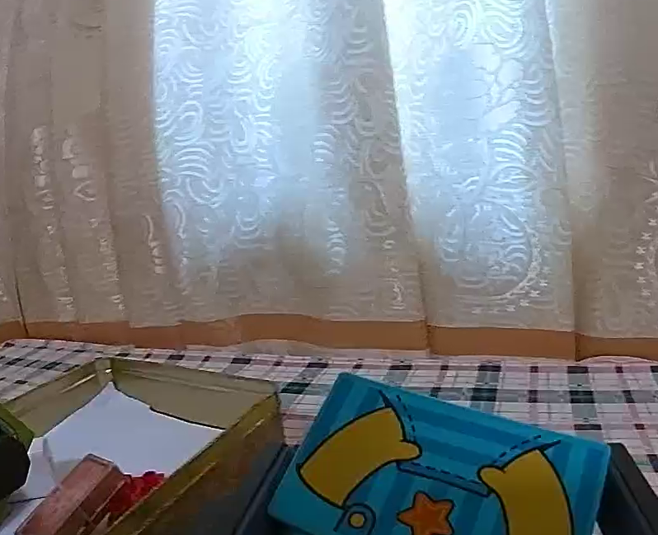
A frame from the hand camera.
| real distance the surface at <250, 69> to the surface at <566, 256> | 15.1 inches. |
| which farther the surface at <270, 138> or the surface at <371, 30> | The surface at <270, 138>. |
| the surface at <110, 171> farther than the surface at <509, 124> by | 5.3 inches. |
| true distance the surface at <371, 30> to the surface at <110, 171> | 12.9 inches. |
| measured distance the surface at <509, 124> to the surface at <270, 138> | 9.8 inches. |
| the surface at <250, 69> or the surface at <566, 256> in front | The surface at <566, 256>. |
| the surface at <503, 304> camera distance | 18.2 inches. |
